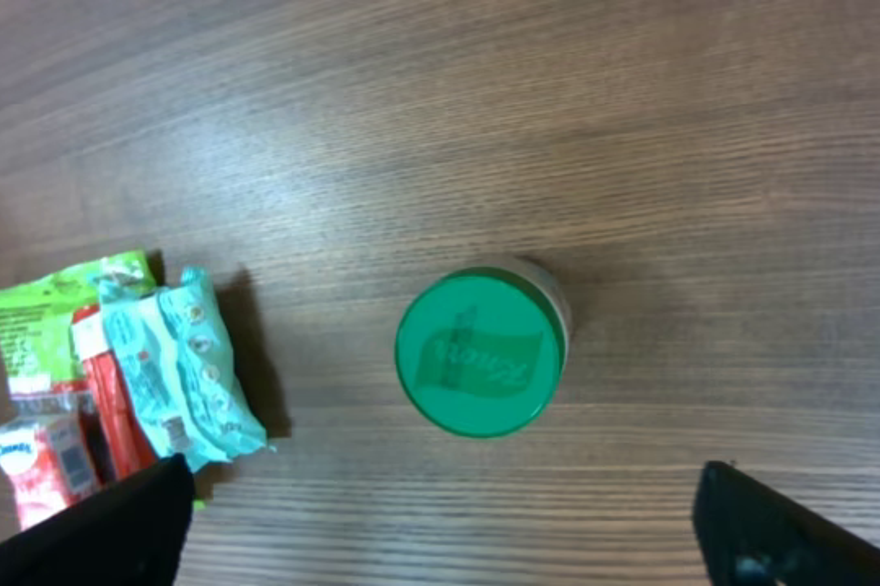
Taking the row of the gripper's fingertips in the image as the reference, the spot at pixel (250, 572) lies below it.
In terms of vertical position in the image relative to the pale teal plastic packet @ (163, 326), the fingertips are further down.
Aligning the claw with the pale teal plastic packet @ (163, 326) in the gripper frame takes 163 millimetres left and 73 millimetres down.
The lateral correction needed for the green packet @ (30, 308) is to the left.
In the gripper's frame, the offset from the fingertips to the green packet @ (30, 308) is 280 millimetres left, 85 millimetres down and 242 millimetres forward.
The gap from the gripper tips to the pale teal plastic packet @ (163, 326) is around 264 millimetres.
